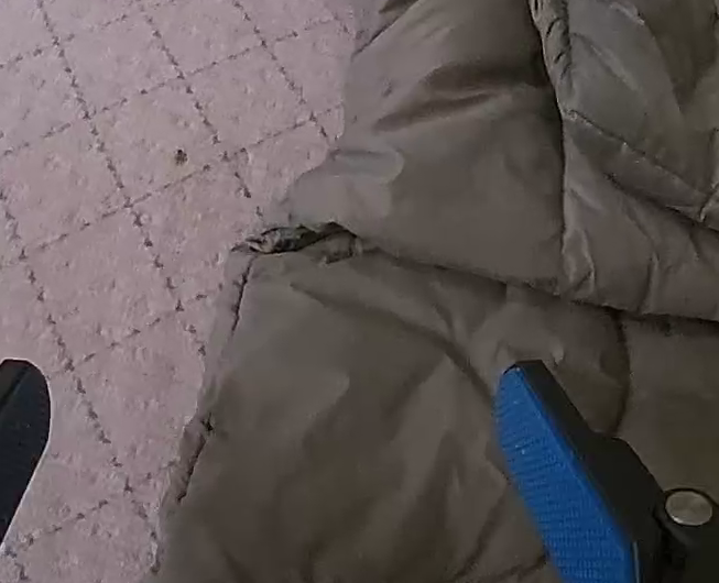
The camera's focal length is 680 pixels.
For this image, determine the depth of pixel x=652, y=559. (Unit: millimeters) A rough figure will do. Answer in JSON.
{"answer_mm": 71}

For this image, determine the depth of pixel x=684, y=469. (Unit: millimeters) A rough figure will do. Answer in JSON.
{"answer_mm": 156}

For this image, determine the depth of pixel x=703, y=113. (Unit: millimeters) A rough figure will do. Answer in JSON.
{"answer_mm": 165}

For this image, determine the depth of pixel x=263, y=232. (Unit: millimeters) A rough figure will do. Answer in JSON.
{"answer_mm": 175}

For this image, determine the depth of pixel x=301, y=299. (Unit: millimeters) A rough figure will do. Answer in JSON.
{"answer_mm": 155}

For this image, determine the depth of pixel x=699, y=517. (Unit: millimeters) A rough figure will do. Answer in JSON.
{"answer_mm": 75}

